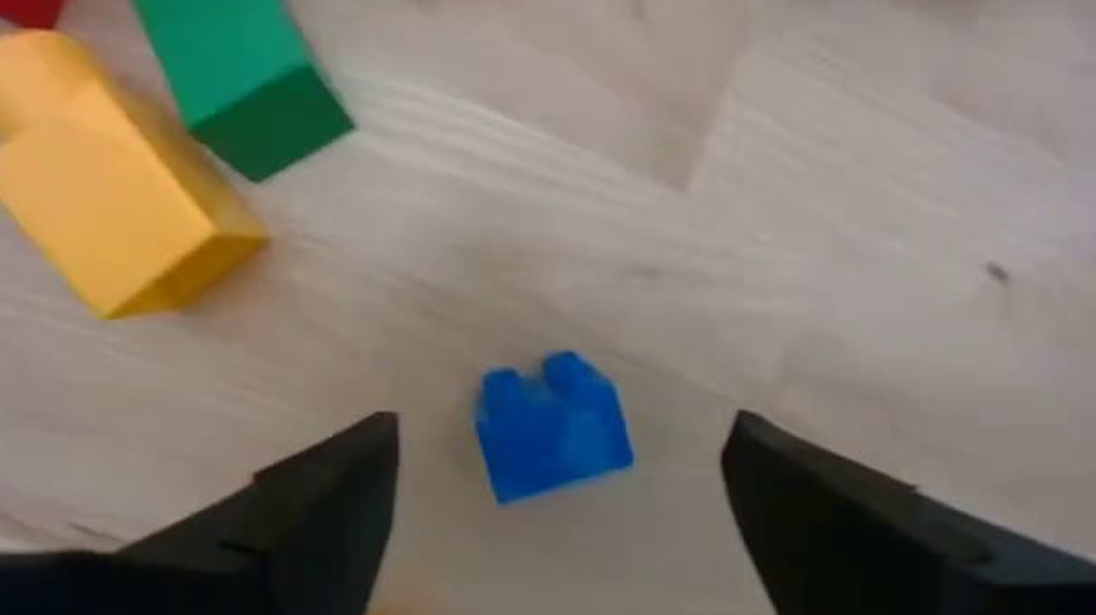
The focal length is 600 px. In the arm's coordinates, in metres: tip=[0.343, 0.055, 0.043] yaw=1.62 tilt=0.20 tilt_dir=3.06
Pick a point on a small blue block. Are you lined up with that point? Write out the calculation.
Small blue block: pixel (551, 432)
Going straight down, the gripper lands at: (556, 403)
Error right in the image ≈ -0.001 m
Error up in the image ≈ -0.007 m
Image right, in the arm's axes = (cos(yaw), sin(yaw)) = (cos(1.62), sin(1.62)) = (-0.049, 0.999)
Image up, in the arm's axes = (-sin(yaw), cos(yaw)) = (-0.999, -0.049)
Move = error right × image right + error up × image up = -0.001 × (-0.049, 0.999) + (-0.007) × (-0.999, -0.049) = (0.007, -0.001) m
Target = tip + move = (0.343, 0.055) + (0.007, -0.001) = (0.350, 0.054) m
Length of the move = √(0.007² + (-0.001)²) = 0.007 m
Lined up (within 0.02 m)? 0.007 < 0.02, so yes
